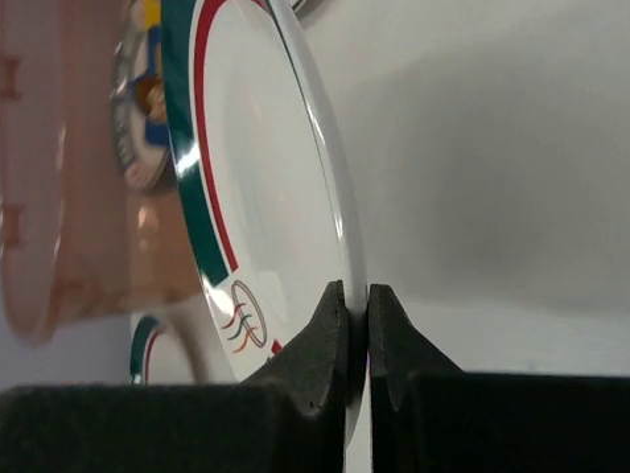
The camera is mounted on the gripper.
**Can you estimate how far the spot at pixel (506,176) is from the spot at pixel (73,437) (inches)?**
10.5

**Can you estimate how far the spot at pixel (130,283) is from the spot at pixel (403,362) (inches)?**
17.1

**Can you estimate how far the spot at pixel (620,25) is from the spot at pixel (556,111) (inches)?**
1.8

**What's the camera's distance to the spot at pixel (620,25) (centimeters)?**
21.9

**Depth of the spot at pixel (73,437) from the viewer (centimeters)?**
3.5

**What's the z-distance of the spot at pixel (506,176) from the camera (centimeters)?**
27.1

